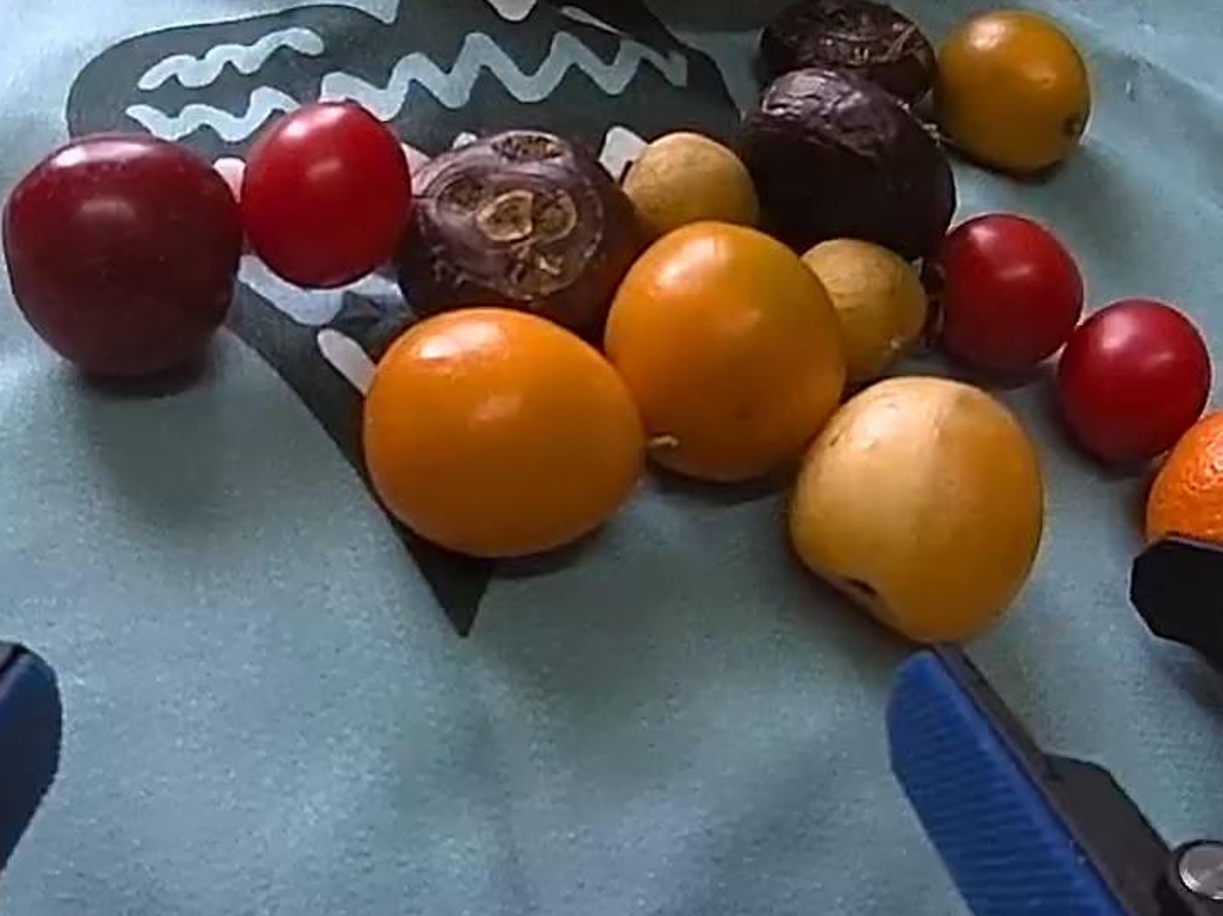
The physical width of the smooth orange fruit seen at [503, 436] comes out to 38 mm.
The camera sees the smooth orange fruit seen at [503, 436] at a depth of 136 mm.
